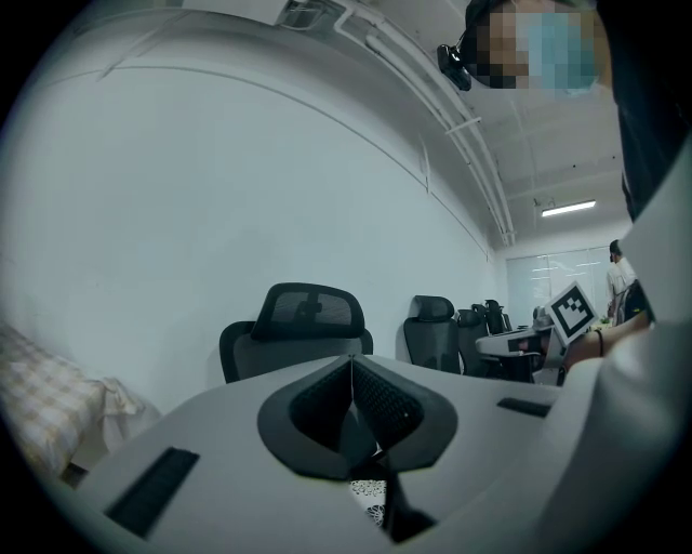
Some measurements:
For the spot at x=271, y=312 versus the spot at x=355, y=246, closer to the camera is the spot at x=271, y=312.
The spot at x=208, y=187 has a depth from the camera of 0.422 m.
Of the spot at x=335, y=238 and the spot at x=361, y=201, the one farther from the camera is the spot at x=361, y=201.
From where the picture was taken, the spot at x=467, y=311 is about 1.425 m away.
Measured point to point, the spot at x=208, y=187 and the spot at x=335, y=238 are 0.536 m apart.
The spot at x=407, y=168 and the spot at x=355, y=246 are 0.960 m apart.
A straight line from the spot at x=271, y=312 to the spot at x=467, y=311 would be 1.760 m long.
